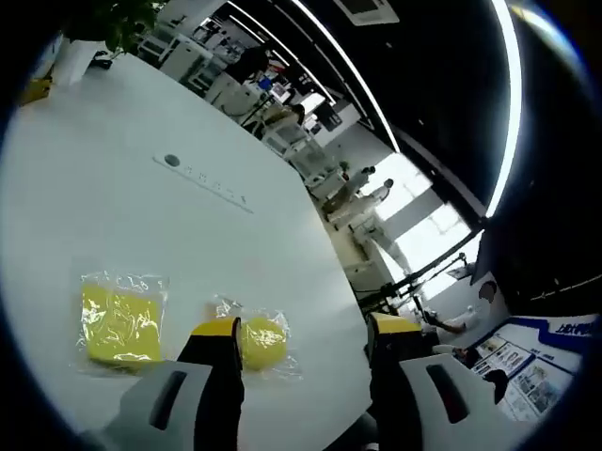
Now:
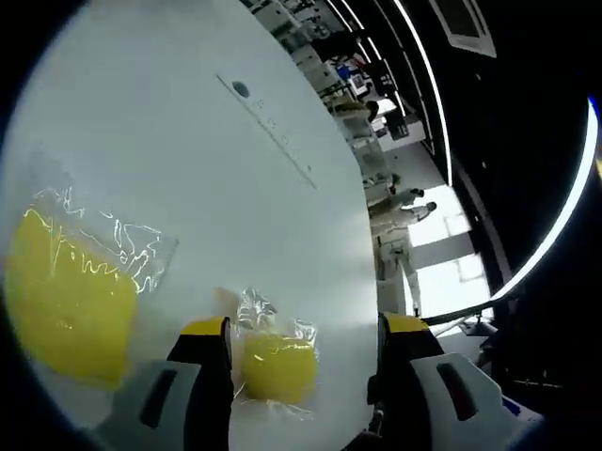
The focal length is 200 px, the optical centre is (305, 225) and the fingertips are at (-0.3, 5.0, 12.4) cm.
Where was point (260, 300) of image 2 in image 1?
[228, 301]
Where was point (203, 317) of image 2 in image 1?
[206, 320]
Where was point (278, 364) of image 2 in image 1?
[254, 339]
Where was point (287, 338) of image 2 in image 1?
[258, 324]
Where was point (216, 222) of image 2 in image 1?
[188, 260]
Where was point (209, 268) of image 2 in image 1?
[192, 289]
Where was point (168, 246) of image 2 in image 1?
[166, 282]
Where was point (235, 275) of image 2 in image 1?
[213, 290]
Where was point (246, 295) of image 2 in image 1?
[219, 300]
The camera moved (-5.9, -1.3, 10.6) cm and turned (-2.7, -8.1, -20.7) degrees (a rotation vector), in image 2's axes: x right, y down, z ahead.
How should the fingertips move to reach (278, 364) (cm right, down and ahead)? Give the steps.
In image 1: (254, 339)
Lens distortion: too large to triangulate
Depth by eye ≈ 14.3 cm
Right of the camera ≈ -2.3 cm
Down from the camera ≈ 12.1 cm
Offset = (right, down, depth) − fingertips = (-2.3, 12.1, 14.3) − (-0.3, 5.0, 12.4) = (-2.0, 7.1, 1.9) cm
Would closing now pinch that exact spot? no
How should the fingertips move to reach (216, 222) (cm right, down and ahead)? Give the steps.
In image 1: (188, 260)
Lens distortion: too large to triangulate
Depth by eye ≈ 18.1 cm
Right of the camera ≈ -8.6 cm
Down from the camera ≈ -0.3 cm
Offset = (right, down, depth) − fingertips = (-8.6, -0.3, 18.1) − (-0.3, 5.0, 12.4) = (-8.3, -5.3, 5.7) cm
Would closing now pinch that exact spot? no
